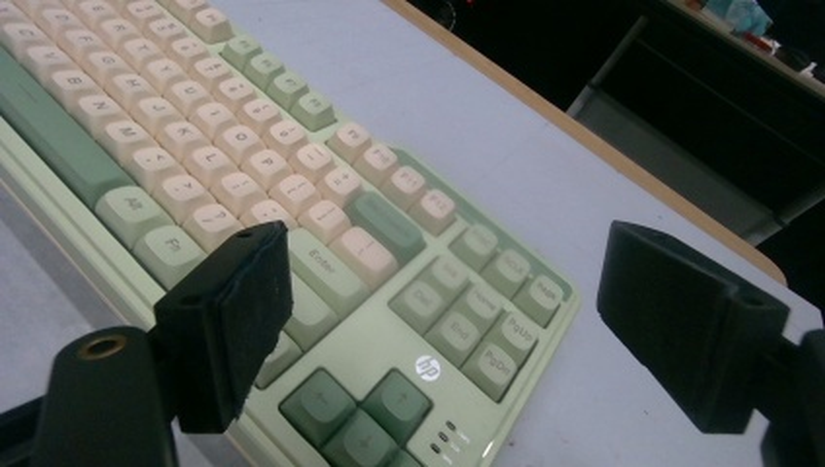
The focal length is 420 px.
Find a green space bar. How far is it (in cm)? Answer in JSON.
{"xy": [41, 121], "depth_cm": 16.5}
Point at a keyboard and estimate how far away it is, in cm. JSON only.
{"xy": [176, 141], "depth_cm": 18.1}
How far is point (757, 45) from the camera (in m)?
1.029
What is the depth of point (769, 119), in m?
1.281
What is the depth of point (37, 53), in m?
0.185
